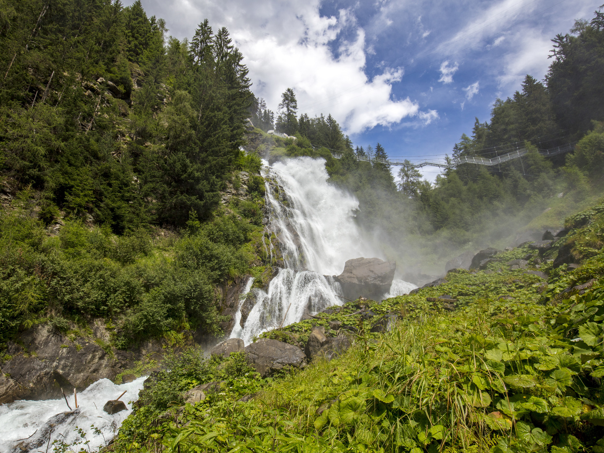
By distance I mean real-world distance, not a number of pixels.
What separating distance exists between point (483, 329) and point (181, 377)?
6.94m

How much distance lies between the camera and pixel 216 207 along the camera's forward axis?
17979 mm

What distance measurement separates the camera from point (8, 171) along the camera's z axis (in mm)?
10333

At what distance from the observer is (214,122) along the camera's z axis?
19.0 metres

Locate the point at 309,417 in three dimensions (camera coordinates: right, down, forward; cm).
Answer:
(6, 185, 241)

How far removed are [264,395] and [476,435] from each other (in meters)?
3.15

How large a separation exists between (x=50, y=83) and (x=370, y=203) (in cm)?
3075

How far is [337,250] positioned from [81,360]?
745 inches

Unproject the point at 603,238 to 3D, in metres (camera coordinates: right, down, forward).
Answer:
(8.68, 0.35, 7.44)

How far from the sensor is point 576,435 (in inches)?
63.0

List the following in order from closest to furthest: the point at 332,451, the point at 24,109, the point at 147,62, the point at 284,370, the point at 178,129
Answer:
the point at 332,451, the point at 284,370, the point at 24,109, the point at 178,129, the point at 147,62

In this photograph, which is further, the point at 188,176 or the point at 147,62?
the point at 147,62

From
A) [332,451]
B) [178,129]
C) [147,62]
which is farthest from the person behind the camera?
[147,62]

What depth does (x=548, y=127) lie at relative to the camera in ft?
105

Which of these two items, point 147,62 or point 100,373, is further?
point 147,62

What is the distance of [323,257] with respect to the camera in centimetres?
2139

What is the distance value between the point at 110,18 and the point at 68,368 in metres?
25.8

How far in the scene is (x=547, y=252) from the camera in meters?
12.2

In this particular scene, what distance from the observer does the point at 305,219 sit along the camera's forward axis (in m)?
23.0

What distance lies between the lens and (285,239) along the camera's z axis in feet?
63.3

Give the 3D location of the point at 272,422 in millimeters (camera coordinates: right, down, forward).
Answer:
(-307, 1969, 2494)

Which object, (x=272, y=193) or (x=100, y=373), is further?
(x=272, y=193)

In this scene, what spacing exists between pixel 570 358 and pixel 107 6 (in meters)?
32.1
